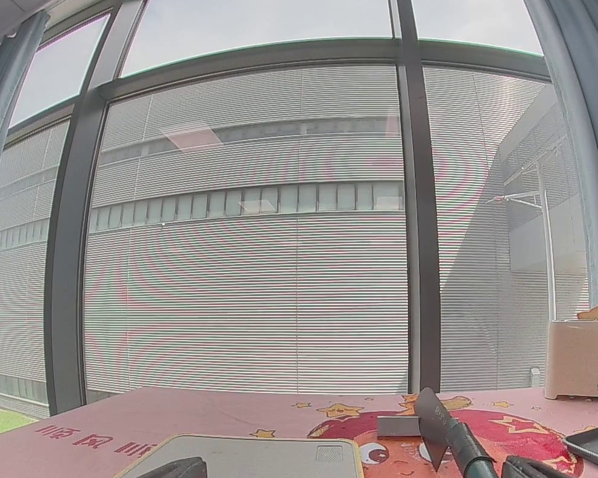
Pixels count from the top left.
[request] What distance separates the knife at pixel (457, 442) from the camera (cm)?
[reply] The knife at pixel (457, 442) sits about 20.5 centimeters away.
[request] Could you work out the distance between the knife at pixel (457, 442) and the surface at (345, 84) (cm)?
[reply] 128.3 centimeters
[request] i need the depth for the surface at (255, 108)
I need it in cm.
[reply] The surface at (255, 108) sits about 126.1 centimeters away.
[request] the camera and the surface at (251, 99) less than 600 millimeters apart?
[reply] no
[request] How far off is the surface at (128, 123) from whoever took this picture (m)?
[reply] I'd estimate 1.386 meters.
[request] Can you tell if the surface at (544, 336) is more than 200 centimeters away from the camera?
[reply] no
